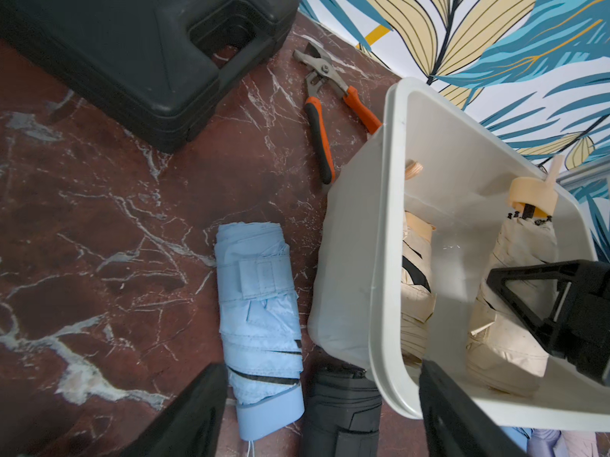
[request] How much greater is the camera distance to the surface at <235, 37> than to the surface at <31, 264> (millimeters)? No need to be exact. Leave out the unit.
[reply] 96
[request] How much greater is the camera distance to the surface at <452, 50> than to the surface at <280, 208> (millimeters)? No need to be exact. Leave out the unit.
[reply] 152
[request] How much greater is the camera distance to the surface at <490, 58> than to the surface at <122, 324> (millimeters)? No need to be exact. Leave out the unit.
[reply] 236
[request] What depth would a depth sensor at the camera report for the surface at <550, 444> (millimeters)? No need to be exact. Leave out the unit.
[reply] 304
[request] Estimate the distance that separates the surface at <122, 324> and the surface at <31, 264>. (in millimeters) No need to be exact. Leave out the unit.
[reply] 70
